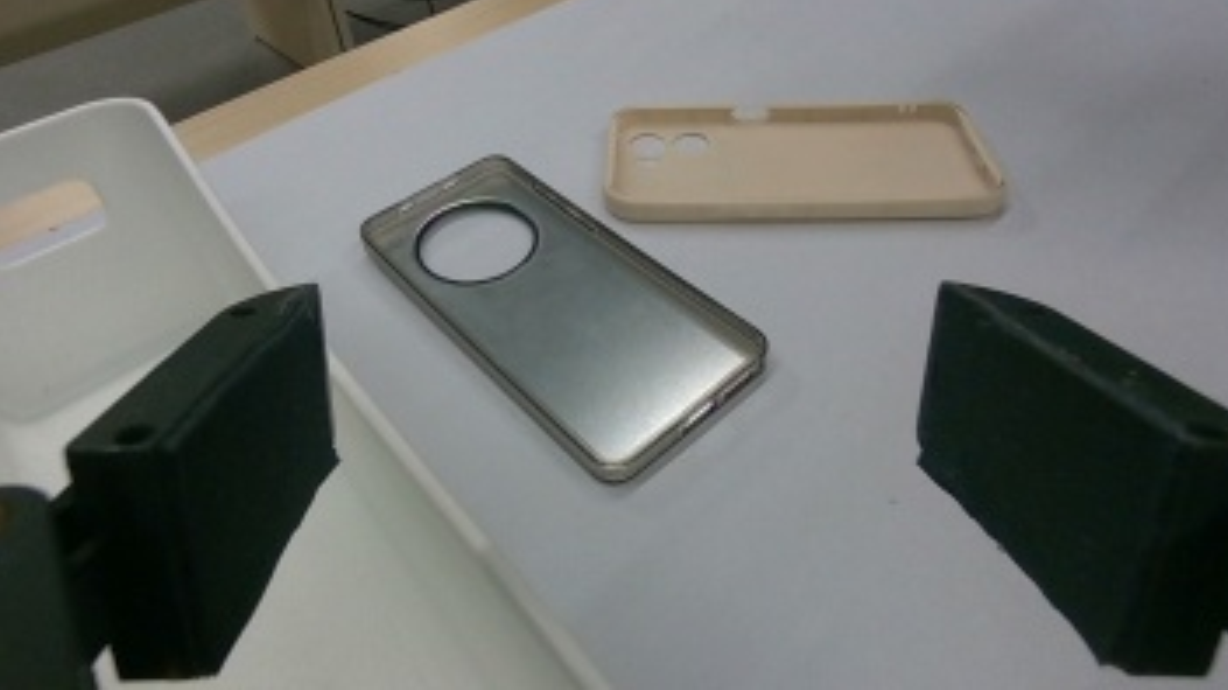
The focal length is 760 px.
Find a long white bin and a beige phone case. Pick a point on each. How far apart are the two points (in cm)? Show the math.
Long white bin: pixel (40, 359), depth ≈ 27.0 cm
Beige phone case: pixel (802, 162), depth ≈ 36.0 cm
Offset in the image plane ≈ 31.3 cm
Depth offset = 36.0 - 27.0 = 9.0 cm
Total distance = √(offset in the image plane² + depth offset²) = √(31.3² + 9.0²) = 32.6 cm
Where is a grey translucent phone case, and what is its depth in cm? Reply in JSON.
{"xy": [561, 316], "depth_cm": 29.6}
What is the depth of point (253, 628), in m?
0.210
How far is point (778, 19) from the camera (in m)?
0.474
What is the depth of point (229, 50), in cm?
211.6
